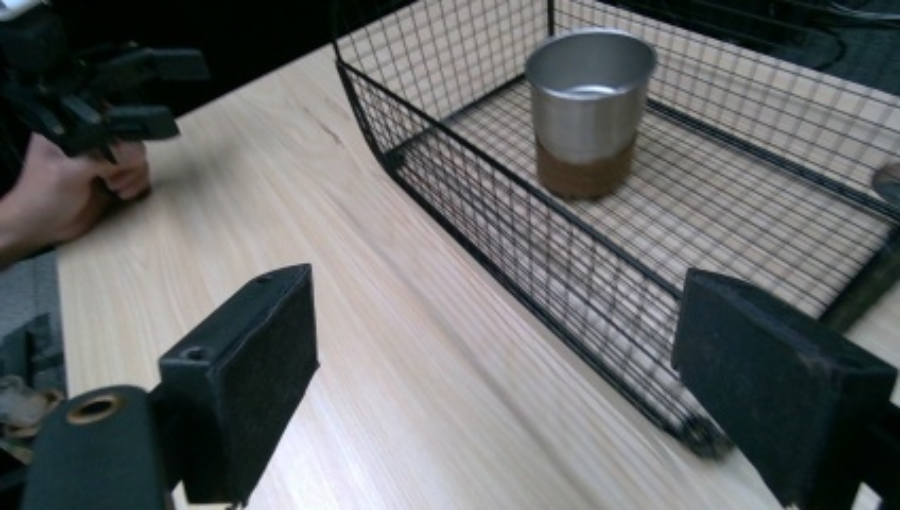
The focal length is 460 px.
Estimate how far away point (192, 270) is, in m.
0.366
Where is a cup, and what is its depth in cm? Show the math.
Location: (591, 64)
Opposite edges: (590, 28), (590, 196)
Size in pixels = 196 − 28 = 168 px
Physical size ≈ 11.1 cm
Distance from the camera = focal length × physical size / size in pixels = 460 × 11.1 / 168 = 30.4 cm
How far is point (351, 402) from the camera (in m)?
0.271
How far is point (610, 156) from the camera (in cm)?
29.8
